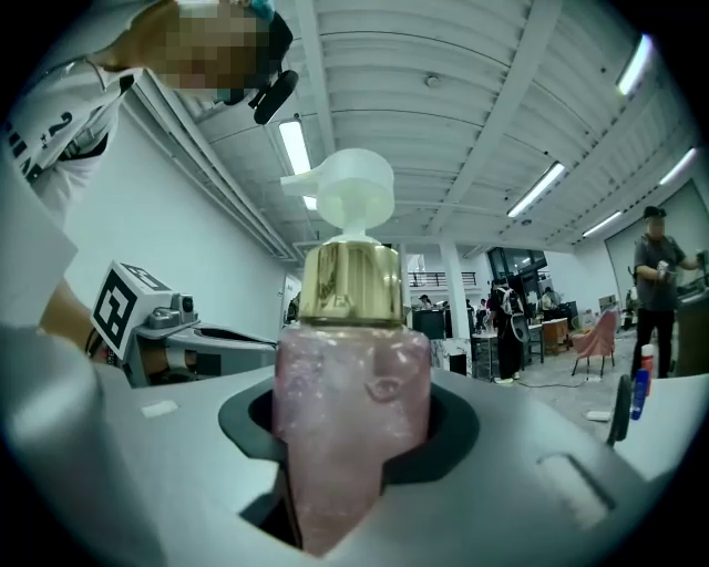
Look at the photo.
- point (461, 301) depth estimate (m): 2.58
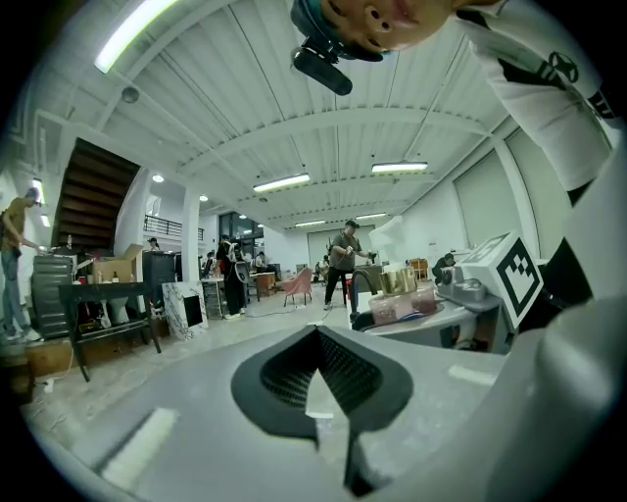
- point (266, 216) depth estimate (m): 4.48
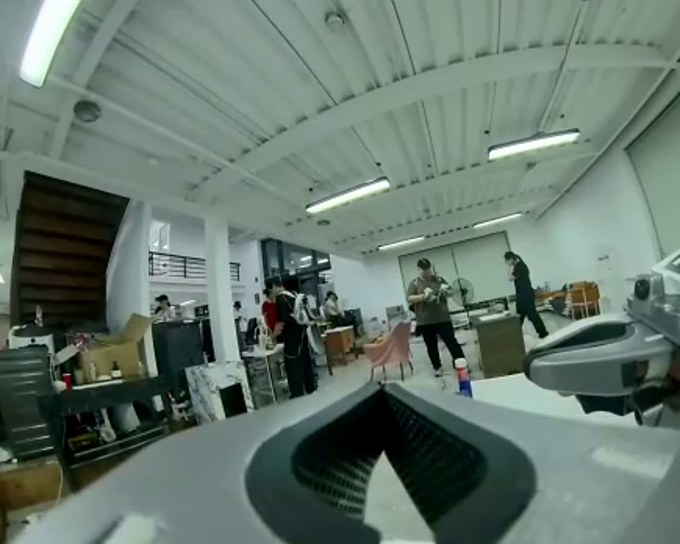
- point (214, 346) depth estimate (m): 2.72
